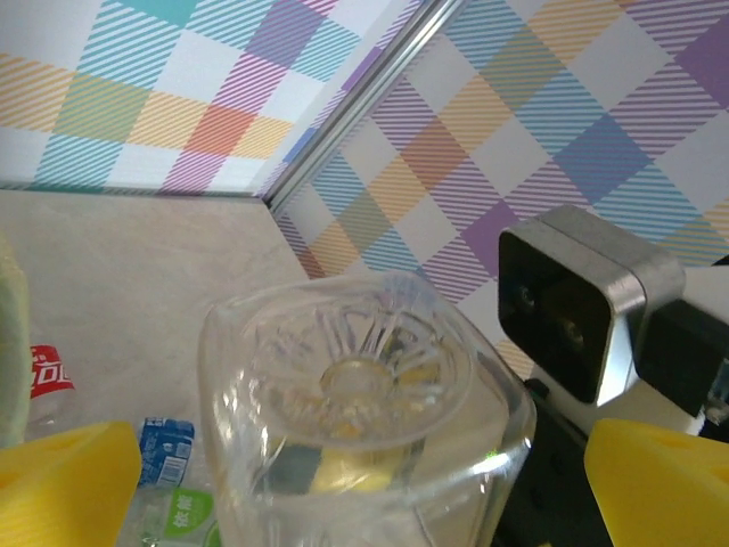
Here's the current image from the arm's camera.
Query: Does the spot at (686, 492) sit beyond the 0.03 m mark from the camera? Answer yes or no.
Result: yes
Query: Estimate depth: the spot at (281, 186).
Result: 0.883 m
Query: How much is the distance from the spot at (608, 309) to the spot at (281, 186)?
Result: 0.828 m
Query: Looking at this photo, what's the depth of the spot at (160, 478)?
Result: 0.400 m
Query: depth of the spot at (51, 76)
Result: 0.459 m
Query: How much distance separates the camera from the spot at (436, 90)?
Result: 0.720 m
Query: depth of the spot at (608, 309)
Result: 0.102 m
